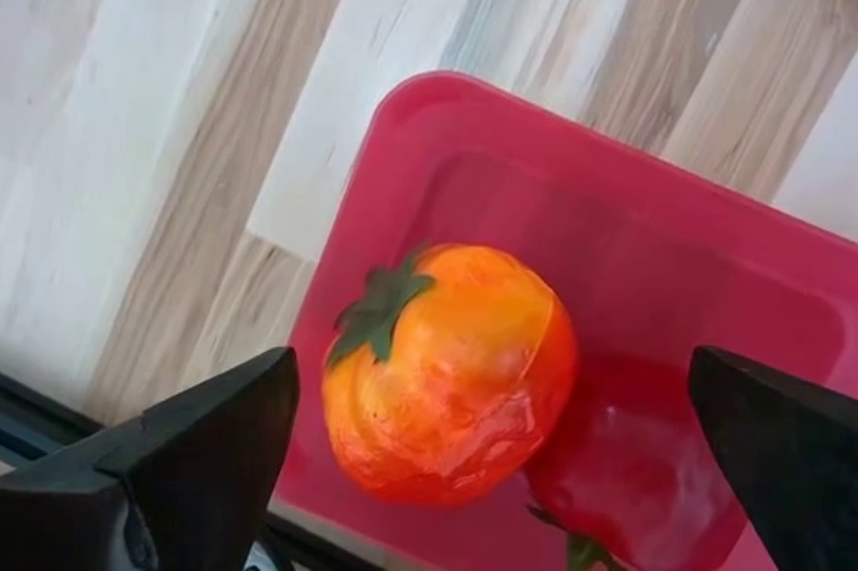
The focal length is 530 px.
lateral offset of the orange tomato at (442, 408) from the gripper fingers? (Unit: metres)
It's 0.011 m left.
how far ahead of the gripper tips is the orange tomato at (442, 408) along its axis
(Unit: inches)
About 0.5 in.
